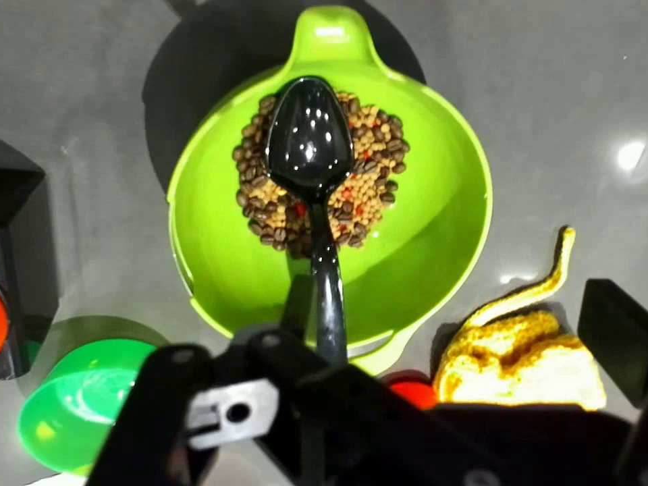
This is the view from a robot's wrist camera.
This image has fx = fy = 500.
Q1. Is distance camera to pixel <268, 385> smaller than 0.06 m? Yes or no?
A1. no

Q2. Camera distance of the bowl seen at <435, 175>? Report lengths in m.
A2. Maybe 0.324 m.

